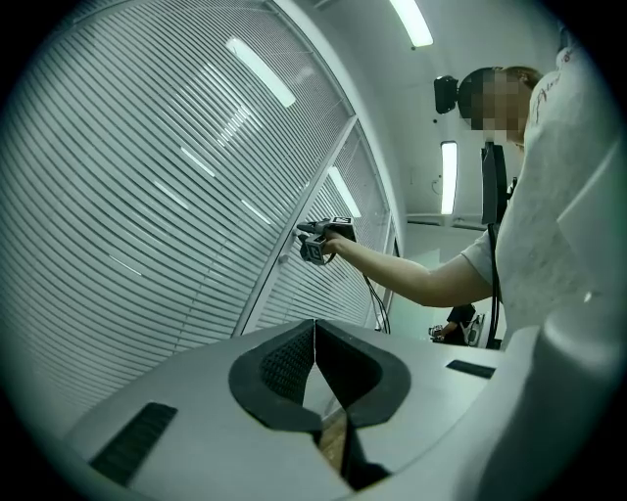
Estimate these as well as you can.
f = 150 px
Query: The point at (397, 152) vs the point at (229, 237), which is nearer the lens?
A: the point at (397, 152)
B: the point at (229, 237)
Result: B
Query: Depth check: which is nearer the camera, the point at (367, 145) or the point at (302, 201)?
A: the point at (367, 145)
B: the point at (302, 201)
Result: B
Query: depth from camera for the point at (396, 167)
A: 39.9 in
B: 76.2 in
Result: B
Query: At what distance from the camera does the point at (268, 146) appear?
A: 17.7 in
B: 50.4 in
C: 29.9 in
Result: A
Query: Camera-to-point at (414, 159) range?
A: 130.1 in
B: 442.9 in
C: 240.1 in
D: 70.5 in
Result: D
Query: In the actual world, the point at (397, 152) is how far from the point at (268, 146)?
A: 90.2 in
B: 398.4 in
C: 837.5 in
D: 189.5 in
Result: A
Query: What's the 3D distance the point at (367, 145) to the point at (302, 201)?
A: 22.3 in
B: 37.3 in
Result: B
